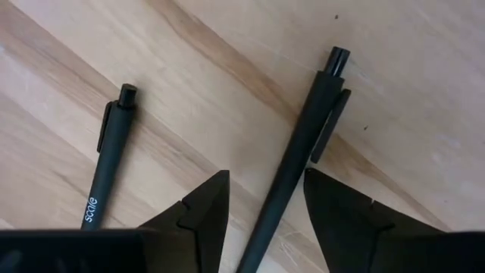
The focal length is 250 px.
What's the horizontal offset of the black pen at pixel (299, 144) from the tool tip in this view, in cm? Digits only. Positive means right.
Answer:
1.3
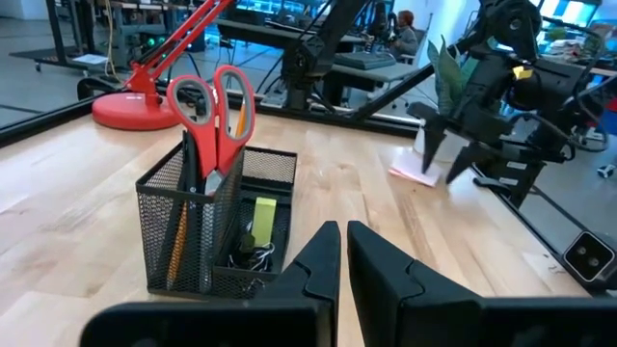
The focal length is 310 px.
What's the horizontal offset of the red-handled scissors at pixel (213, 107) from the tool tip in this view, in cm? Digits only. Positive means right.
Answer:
-9.4
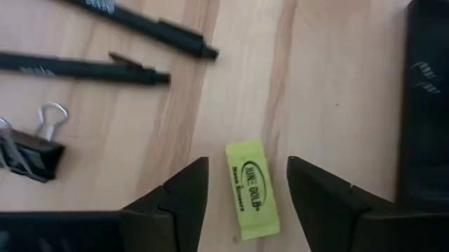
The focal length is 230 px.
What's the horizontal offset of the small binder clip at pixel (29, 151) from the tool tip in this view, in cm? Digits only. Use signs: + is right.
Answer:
-10.6
